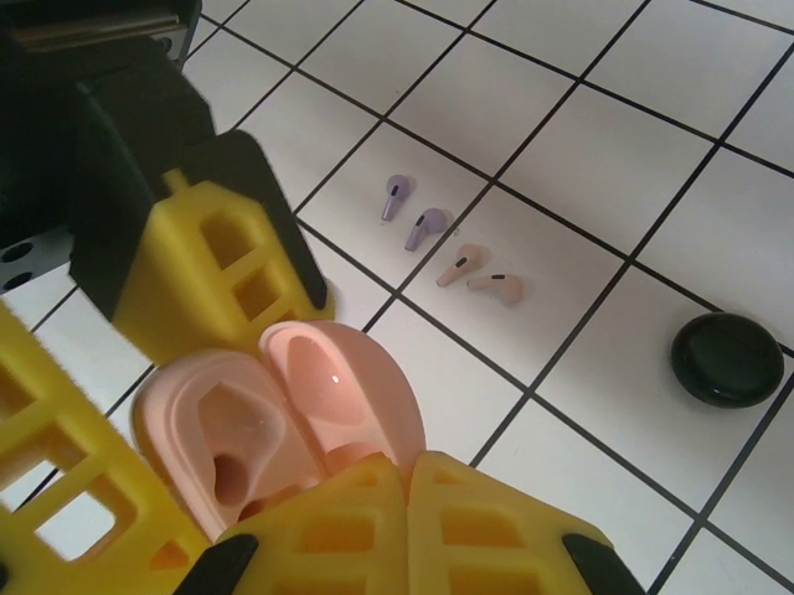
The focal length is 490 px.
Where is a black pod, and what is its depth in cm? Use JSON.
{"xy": [730, 360], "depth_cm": 24.1}
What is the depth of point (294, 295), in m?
0.101
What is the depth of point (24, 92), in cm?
7.0
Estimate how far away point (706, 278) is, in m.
0.277
